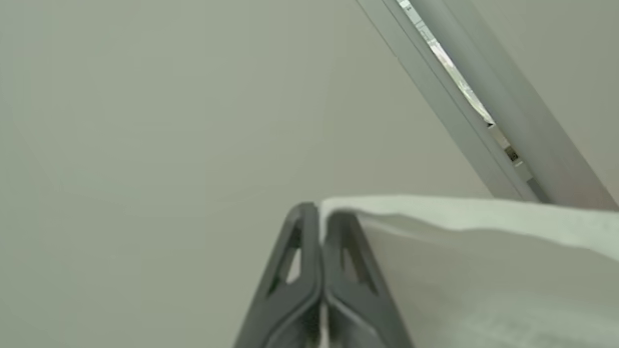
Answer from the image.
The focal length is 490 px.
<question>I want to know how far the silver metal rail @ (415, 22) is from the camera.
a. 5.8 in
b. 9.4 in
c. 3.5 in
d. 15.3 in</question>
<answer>d.</answer>
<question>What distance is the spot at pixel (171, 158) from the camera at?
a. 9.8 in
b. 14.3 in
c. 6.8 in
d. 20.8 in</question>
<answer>b.</answer>
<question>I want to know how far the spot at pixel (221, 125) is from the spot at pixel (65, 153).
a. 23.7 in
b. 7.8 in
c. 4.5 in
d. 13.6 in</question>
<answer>c.</answer>
